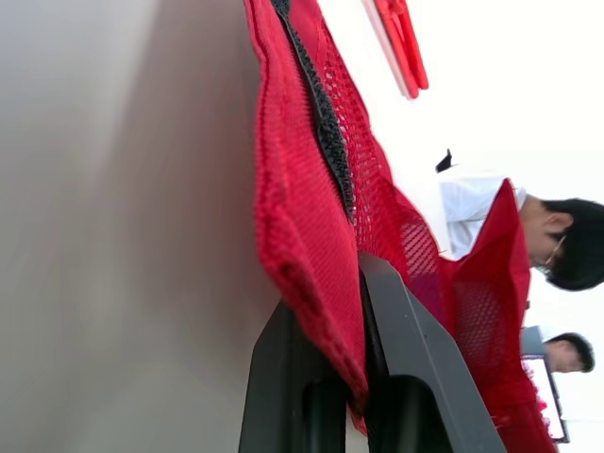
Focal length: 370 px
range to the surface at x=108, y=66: 8.5 centimeters
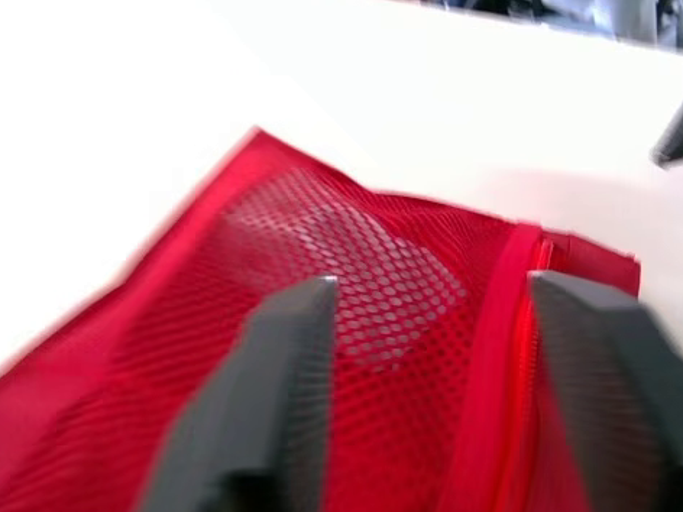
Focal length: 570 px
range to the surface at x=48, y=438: 15.6 centimeters
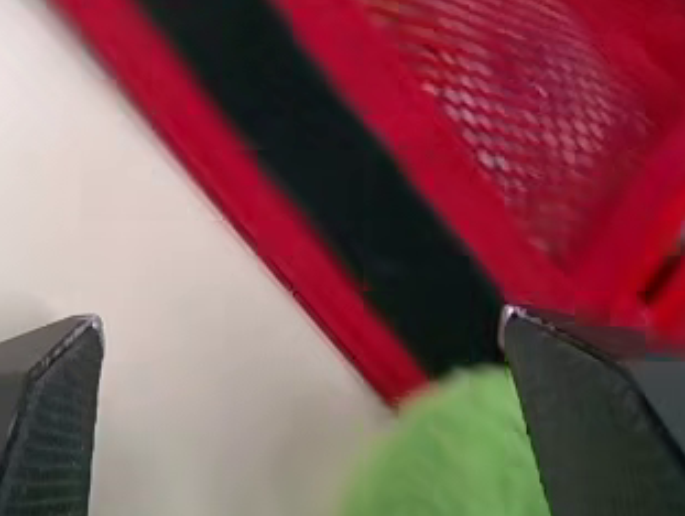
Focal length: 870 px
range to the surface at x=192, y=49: 14.3 centimeters
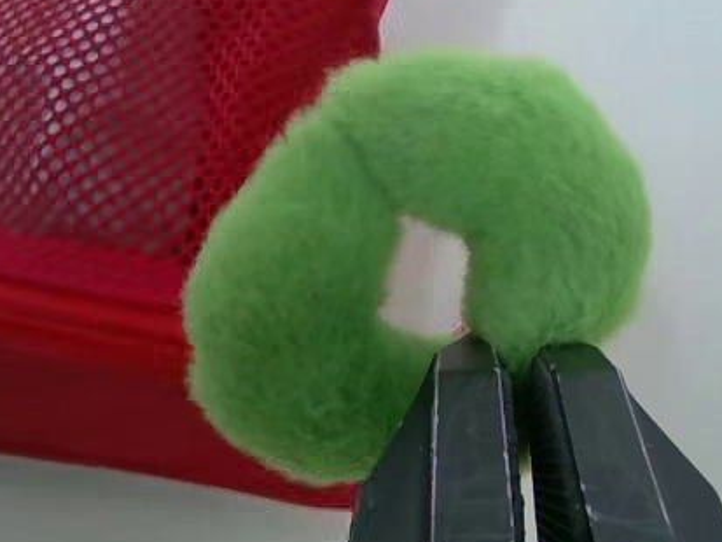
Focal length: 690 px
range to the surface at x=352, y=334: 8.9 centimeters
